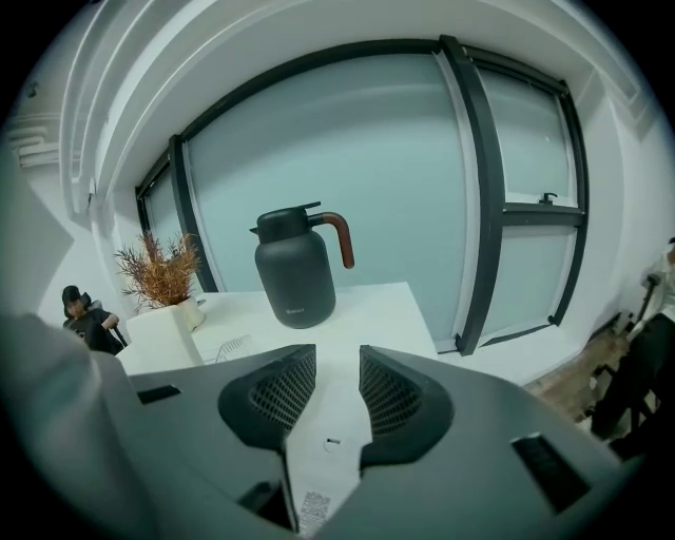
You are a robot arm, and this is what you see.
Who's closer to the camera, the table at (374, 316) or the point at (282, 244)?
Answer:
point at (282, 244)
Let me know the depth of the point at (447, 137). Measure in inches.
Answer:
19.2
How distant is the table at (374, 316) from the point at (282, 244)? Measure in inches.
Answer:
8.4
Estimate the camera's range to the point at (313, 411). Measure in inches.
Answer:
5.7
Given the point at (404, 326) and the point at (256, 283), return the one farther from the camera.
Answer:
point at (256, 283)
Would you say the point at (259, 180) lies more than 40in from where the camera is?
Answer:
No.
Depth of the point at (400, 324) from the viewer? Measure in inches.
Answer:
10.2
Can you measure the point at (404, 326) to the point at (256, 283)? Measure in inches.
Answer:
37.3
